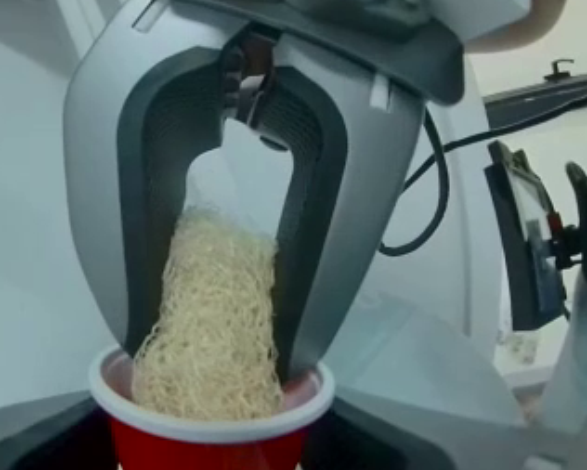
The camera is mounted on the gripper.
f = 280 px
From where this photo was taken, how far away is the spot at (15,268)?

It's roughly 19.5in from the lens.

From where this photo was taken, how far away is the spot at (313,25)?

It's roughly 3.5in from the lens.

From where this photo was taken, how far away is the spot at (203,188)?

It's roughly 24.6in from the lens.

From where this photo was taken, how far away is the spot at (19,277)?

It's roughly 19.7in from the lens.

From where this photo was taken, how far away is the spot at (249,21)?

It's roughly 3.5in from the lens.

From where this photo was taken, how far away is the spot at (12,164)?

It's roughly 20.7in from the lens.

